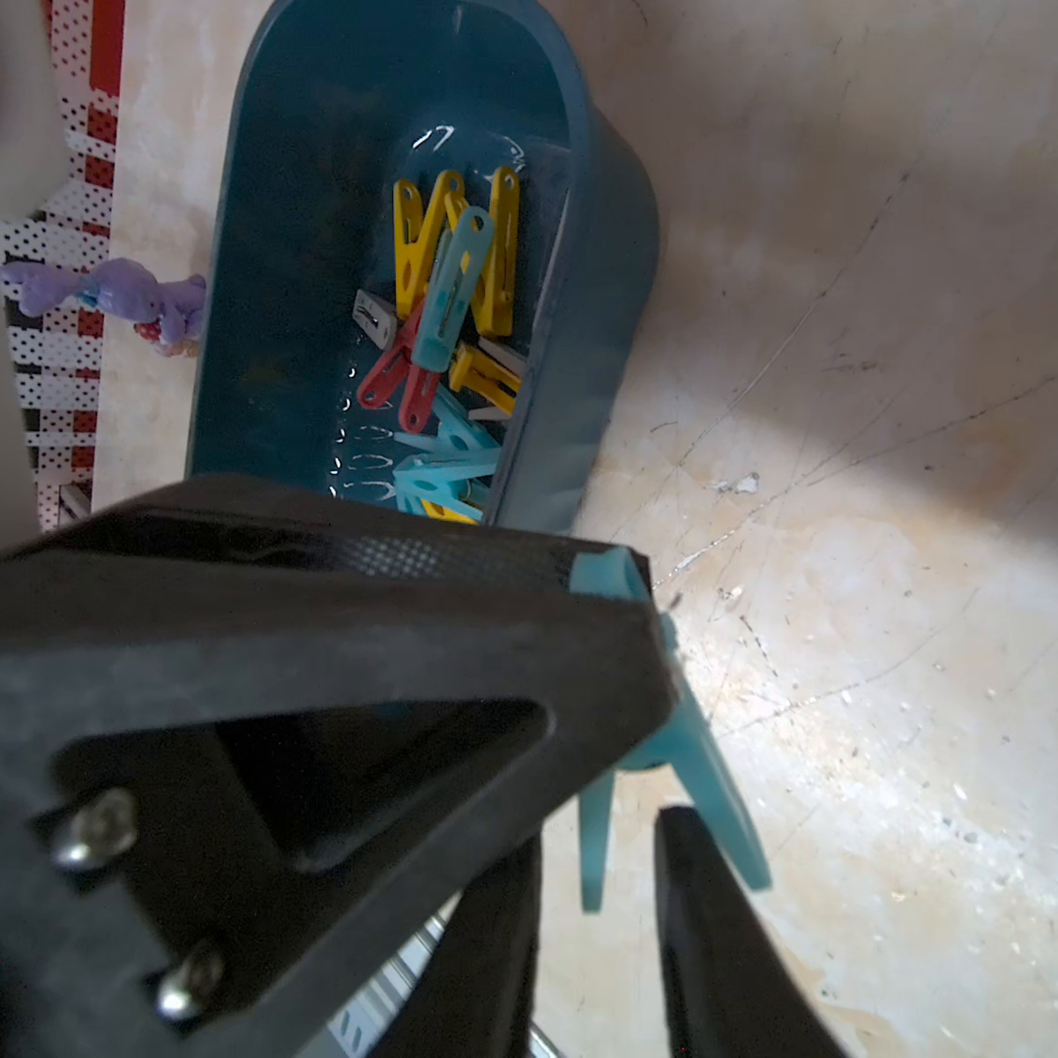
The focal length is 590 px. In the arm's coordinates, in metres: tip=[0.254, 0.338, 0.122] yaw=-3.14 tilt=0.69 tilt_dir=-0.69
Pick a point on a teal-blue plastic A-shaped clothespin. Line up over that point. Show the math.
Teal-blue plastic A-shaped clothespin: pixel (712, 791)
Where the gripper would land: (796, 682)
Gap right in the picture ~ 0.014 m (measured in the arm's xy plane; from this camera angle, the point appears left of the landing spot)
Gap up in the picture ~ 0.015 m (measured in the arm's xy plane; from this camera angle, the point appears below the landing spot)
Picture right, in the arm's axes = (cos(yaw), sin(yaw)) = (cos(-3.14), sin(-3.14)) = (-1.000, -0.002)
Picture up, in the arm's axes = (-sin(yaw), cos(yaw)) = (0.002, -1.000)
Move = gap right * picture right + gap up * picture up = 0.014 * (-1.000, -0.002) + 0.015 * (0.002, -1.000) = (-0.014, -0.015) m
New position = tip + move = (0.254, 0.338) + (-0.014, -0.015) = (0.240, 0.323) m
Length of the move = sqrt((-0.014)**2 + (-0.015)**2) = 0.021 m
Already lined up (within 0.02 m)? 0.021 >= 0.02, so no
